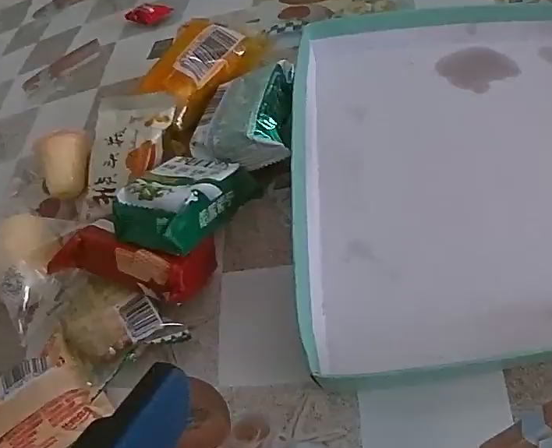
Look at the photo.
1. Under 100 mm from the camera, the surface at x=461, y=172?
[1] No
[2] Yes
[1]
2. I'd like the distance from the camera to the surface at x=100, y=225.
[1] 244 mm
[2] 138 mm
[1]
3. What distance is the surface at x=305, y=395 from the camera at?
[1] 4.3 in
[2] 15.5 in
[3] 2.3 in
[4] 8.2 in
[4]
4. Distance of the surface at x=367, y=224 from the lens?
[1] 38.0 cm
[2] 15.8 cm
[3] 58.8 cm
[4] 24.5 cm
[4]
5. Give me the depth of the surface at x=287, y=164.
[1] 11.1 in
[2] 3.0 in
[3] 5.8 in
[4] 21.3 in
[1]
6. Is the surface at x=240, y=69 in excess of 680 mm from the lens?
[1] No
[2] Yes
[1]
